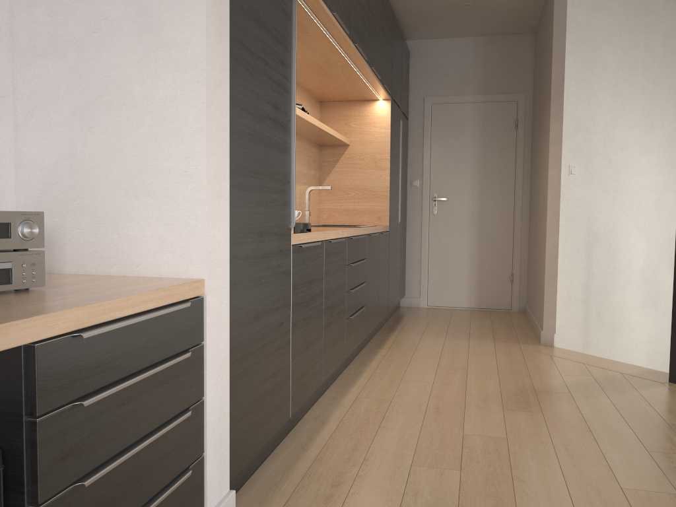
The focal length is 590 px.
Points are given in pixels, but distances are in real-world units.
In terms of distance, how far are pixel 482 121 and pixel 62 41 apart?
475 centimetres

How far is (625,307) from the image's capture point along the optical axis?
4647 millimetres

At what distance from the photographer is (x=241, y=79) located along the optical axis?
1.78 metres

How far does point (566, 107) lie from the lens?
163 inches

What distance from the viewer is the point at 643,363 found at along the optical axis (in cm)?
482

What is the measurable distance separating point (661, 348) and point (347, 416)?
11.5 ft

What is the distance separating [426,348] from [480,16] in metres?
3.02

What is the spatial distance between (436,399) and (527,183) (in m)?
3.37

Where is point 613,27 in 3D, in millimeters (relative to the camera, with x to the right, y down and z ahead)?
(2052, -1683, 4358)

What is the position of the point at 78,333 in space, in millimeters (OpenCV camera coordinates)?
(-474, 146, 1071)

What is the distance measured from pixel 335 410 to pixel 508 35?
4.40 metres

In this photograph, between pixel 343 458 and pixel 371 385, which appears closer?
pixel 343 458

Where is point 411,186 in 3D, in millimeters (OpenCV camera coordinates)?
(751, -684, 5973)

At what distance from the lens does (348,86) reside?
14.1ft

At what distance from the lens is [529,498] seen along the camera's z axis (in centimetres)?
193

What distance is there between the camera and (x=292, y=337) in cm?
234

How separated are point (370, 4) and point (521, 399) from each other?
2575 millimetres

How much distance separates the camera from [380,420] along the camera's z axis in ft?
8.69

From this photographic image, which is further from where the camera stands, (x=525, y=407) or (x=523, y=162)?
(x=523, y=162)

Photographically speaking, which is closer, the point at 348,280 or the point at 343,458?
the point at 343,458

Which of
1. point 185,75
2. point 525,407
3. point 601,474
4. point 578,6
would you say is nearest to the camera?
point 185,75

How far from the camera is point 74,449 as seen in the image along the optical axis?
42.3 inches

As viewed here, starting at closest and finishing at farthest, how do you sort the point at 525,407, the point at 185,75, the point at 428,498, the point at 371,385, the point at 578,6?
the point at 185,75 → the point at 428,498 → the point at 525,407 → the point at 371,385 → the point at 578,6
